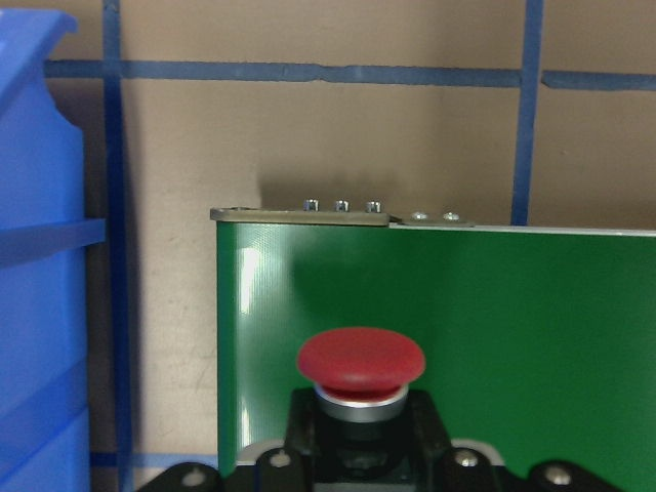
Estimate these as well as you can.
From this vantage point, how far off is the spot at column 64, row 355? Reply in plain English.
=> The spot at column 64, row 355 is at a depth of 10.4 in.
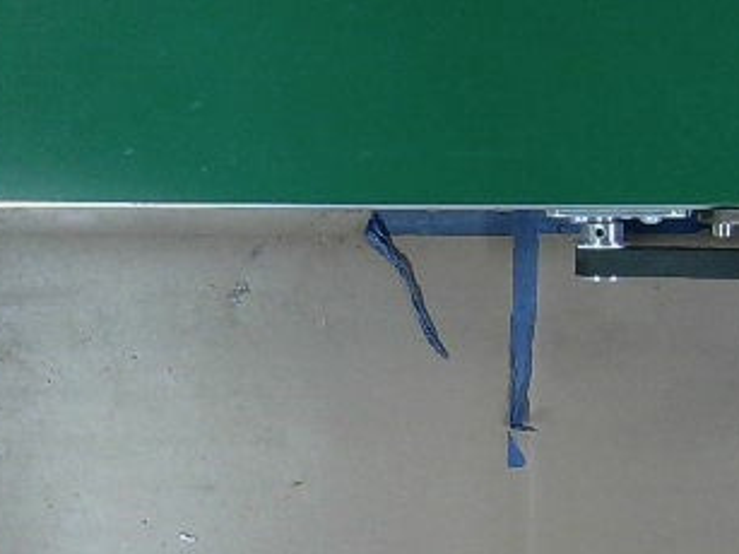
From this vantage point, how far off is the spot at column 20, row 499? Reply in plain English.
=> The spot at column 20, row 499 is at a depth of 18.8 in.
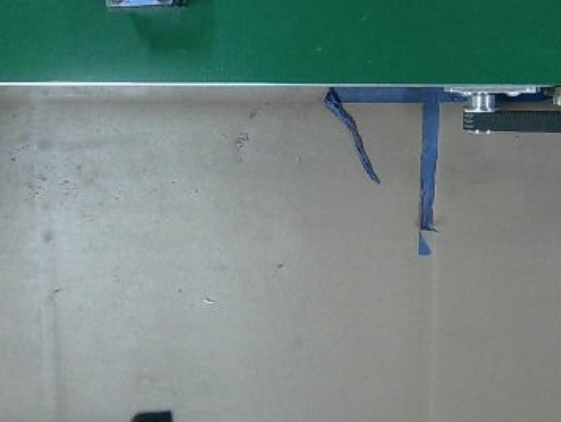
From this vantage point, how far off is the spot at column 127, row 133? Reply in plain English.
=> The spot at column 127, row 133 is at a depth of 18.6 in.
